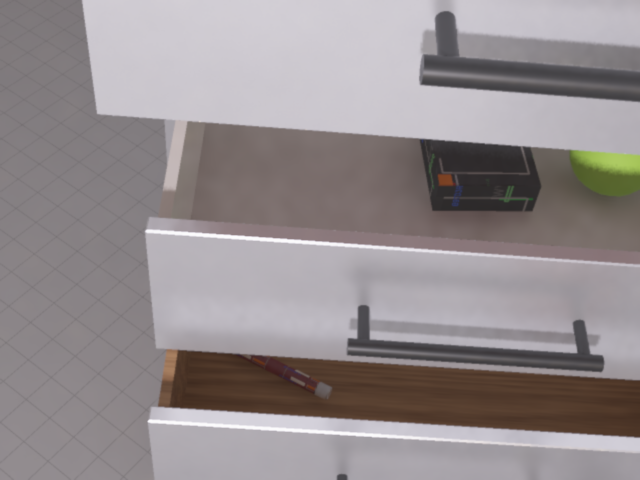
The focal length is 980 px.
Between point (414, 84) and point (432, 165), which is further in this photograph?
point (432, 165)

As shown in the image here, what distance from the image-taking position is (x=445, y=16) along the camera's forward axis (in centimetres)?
35.9

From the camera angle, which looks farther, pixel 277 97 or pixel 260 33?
pixel 277 97

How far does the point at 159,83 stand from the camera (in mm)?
392

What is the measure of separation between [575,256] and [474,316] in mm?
79

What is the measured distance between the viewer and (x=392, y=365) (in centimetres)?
83.4

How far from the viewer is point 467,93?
391 millimetres

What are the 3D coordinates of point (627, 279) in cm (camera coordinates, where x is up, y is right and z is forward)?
(-2.4, 18.7, 59.2)

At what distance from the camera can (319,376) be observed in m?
0.822

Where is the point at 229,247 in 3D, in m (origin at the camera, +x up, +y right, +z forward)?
(-0.004, -0.054, 0.580)

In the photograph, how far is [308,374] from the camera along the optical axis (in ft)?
2.698

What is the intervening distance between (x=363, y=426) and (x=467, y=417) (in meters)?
0.178

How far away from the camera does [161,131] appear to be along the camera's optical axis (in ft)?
3.347

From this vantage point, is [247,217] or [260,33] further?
[247,217]

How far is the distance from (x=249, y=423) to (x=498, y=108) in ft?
1.088

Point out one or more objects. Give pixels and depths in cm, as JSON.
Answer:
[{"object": "marker", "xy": [289, 374], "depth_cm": 80.8}]

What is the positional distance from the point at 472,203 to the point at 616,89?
1.370 feet

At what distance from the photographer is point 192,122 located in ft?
2.303
